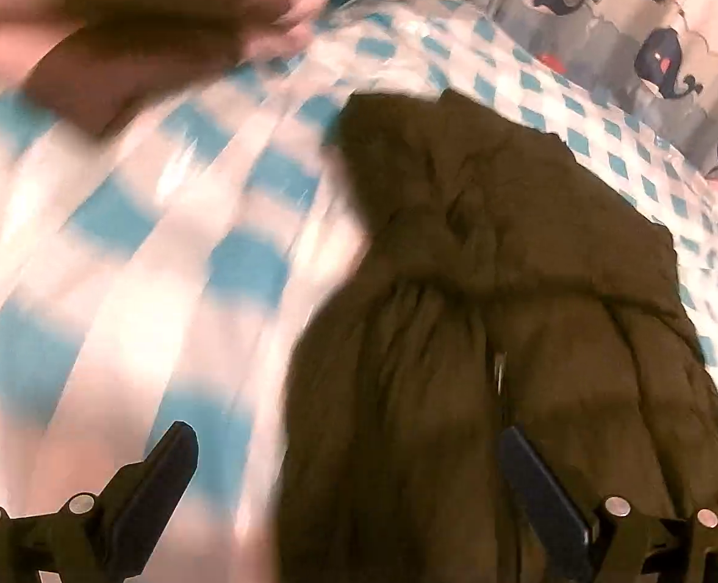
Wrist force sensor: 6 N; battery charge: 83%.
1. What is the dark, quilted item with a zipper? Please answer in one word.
Jacket
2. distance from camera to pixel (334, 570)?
roughly 15.6cm
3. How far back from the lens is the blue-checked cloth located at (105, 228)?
roughly 19.8cm
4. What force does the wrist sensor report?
The wrist force sensor reports 6 N.
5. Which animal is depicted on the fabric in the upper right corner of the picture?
A whale
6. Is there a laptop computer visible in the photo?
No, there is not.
